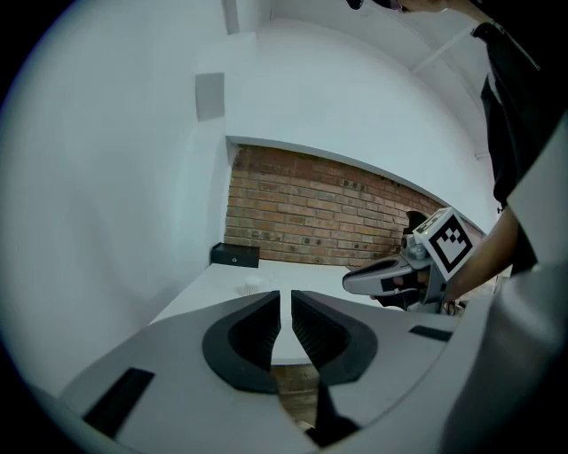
[request] Let me know the depth of the spot at pixel (201, 228). Answer in cm.
[reply] I'd estimate 56.0 centimeters.
[request] What's farther from the viewpoint: the spot at pixel (262, 176) or the spot at pixel (195, 308)?
[reply] The spot at pixel (262, 176) is further away.
[request] How much is the distance from the spot at pixel (195, 308) to the spot at pixel (262, 176) (cm)?
[reply] Approximately 72.2 centimeters.
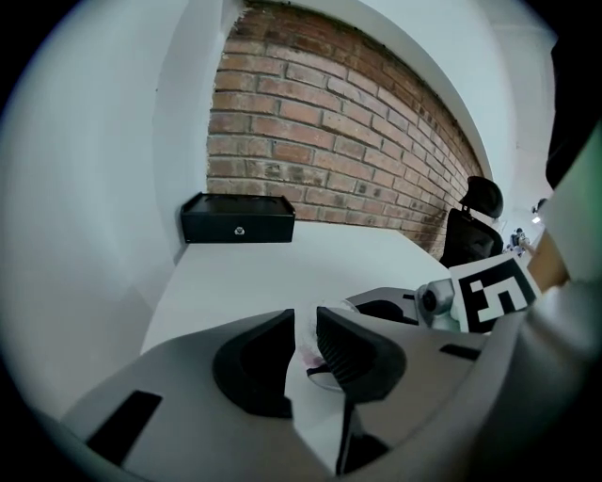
[request] Let me know the depth of the spot at pixel (318, 186). Answer in cm.
[reply] I'd estimate 44.1 centimeters.
[request] What's farther from the viewpoint: the spot at pixel (342, 136) or the spot at pixel (232, 252)?
[reply] The spot at pixel (342, 136) is further away.
[request] How much is the distance from the spot at pixel (207, 171) to the spot at pixel (342, 136) (cm)?
[reply] Approximately 41.1 centimeters.
